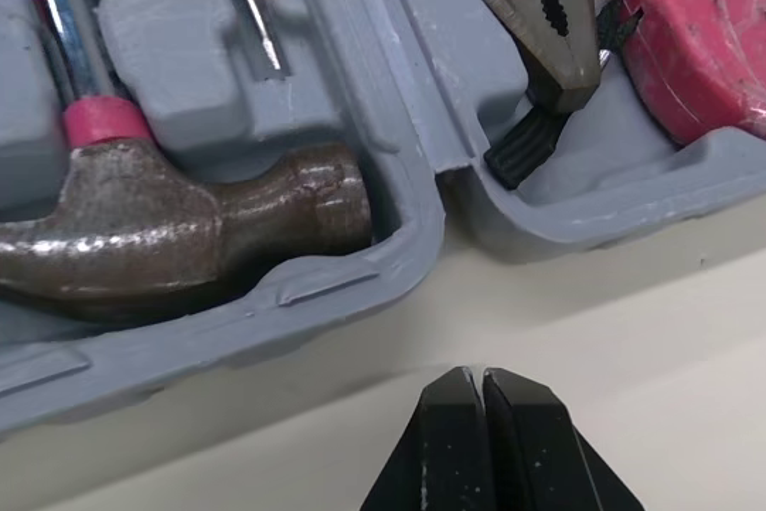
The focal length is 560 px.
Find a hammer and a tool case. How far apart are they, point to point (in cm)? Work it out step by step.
Hammer: at (142, 245), depth ~ 8.2 cm
Tool case: at (409, 79), depth ~ 9.7 cm
Difference in the image plane ~ 5.0 cm
Depth difference = 9.7 - 8.2 = 1.5 cm
Distance = sqrt(difference in the image plane**2 + depth difference**2) = sqrt(5.0**2 + 1.5**2) = 5.2 cm
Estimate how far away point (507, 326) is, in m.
0.109
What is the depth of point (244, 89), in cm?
9.4
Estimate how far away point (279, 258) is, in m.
0.090
